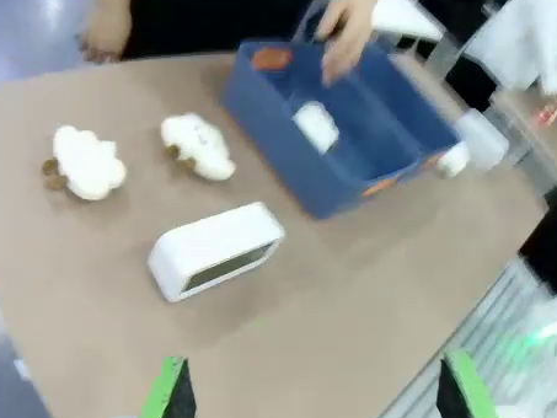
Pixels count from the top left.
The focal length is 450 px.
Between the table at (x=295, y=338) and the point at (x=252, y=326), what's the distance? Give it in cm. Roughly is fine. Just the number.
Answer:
5
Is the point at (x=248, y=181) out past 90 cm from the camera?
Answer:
No.
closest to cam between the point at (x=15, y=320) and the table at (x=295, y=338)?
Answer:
point at (x=15, y=320)
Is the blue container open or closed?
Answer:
Open at the top
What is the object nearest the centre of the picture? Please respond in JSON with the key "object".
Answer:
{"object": "white rectangular block with a dark front panel"}
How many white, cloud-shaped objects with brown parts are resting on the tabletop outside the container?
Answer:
There are two such objects on the tabletop.
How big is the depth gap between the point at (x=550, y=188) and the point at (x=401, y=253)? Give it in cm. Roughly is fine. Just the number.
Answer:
128
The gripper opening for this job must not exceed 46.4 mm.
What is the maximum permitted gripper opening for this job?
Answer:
The maximum permitted gripper opening is 46.4 mm.
